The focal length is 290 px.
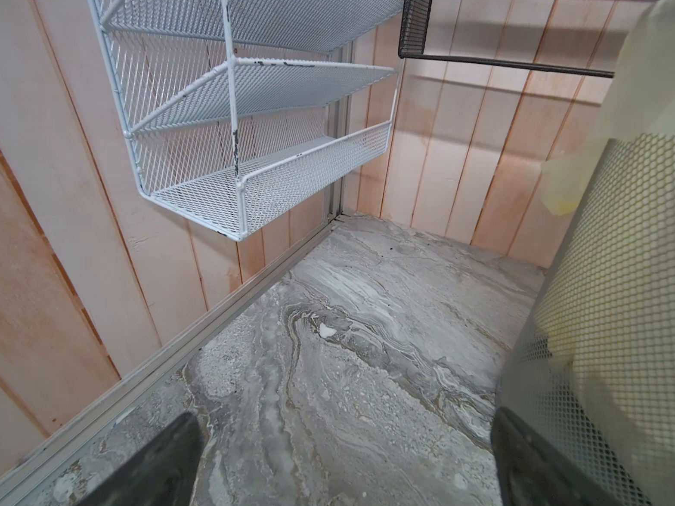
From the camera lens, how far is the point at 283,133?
1.425ft

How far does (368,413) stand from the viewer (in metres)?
0.260

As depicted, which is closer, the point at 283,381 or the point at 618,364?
the point at 618,364

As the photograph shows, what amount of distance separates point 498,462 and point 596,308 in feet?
0.581

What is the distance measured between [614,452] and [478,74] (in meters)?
0.452

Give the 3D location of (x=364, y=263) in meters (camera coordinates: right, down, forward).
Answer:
(0.043, 0.016, 0.455)

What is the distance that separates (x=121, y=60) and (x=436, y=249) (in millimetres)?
458

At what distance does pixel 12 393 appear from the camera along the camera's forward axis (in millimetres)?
246

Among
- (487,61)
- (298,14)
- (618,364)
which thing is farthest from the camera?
(487,61)

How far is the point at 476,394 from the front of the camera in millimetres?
280

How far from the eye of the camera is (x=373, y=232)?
0.542 metres

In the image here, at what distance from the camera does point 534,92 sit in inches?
16.10

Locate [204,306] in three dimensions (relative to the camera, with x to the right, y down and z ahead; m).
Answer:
(-0.185, 0.071, 0.409)

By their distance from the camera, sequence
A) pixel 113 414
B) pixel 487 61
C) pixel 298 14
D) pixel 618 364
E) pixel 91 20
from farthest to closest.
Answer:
pixel 487 61, pixel 298 14, pixel 113 414, pixel 91 20, pixel 618 364

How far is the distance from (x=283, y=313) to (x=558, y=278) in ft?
0.927

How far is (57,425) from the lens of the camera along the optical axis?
0.906ft

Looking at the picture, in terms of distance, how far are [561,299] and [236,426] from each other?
290mm

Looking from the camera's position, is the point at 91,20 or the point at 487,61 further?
the point at 487,61

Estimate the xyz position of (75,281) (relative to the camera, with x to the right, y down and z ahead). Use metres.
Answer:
(-0.232, 0.024, 0.265)

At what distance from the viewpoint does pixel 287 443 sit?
0.777 feet

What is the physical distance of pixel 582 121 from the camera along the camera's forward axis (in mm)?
393

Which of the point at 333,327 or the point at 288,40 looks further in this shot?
the point at 288,40

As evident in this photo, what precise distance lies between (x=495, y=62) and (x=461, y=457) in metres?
0.414
